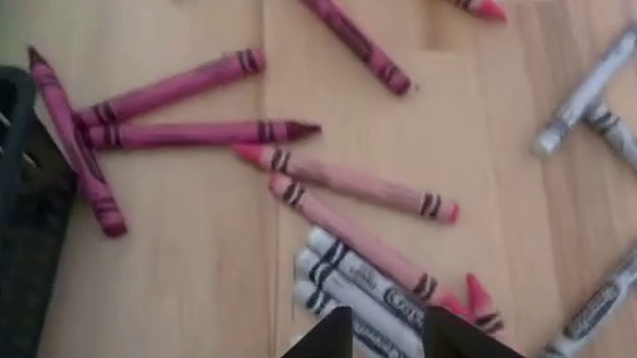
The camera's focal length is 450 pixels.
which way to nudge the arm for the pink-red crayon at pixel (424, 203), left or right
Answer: right
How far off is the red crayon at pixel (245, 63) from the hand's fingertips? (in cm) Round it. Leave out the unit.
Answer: 13
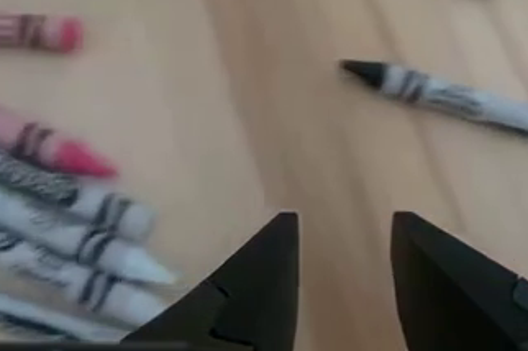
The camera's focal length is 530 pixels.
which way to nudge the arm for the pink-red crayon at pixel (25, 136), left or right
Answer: left
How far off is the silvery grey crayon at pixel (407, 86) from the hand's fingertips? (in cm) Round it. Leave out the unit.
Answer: 6
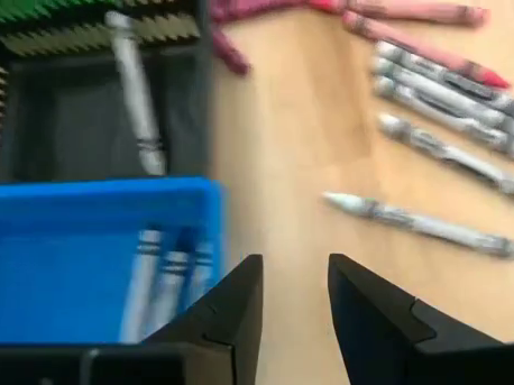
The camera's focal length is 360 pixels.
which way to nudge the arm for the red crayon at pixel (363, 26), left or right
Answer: right
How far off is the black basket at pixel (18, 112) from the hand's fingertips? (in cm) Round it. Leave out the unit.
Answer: 20
